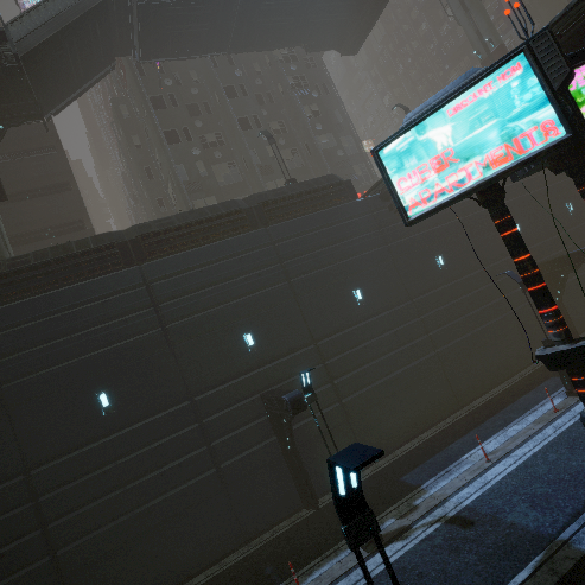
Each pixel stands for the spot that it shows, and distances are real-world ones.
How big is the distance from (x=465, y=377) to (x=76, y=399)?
18.2m

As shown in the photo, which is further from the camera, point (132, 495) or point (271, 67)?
point (271, 67)

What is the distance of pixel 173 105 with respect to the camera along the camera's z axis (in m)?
29.0

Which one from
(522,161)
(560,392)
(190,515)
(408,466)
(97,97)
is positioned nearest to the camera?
(522,161)

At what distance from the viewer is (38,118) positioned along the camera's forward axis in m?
19.6

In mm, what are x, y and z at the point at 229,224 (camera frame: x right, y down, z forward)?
(-3008, -3220, 17932)

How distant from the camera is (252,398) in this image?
16032 mm

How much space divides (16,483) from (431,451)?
1567 centimetres

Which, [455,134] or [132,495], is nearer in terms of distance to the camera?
[455,134]

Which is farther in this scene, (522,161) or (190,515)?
(190,515)

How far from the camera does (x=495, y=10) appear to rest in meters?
49.9

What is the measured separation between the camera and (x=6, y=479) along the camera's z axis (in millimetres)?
12921

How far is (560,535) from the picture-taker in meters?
9.29

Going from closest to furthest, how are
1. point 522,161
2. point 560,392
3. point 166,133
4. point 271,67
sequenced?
point 522,161 → point 560,392 → point 166,133 → point 271,67

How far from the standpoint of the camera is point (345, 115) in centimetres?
3569

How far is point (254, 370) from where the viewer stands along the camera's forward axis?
16.6 meters

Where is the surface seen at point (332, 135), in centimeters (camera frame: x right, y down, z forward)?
(349, -1373, 3333)

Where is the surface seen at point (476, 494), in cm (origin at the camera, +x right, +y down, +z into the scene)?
(574, 631, 1214)

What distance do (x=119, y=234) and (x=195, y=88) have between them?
2064cm

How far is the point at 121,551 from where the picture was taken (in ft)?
44.0

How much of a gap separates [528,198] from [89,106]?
7177 centimetres

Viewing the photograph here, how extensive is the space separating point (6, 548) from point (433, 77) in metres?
71.8

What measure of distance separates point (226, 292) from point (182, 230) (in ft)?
11.6
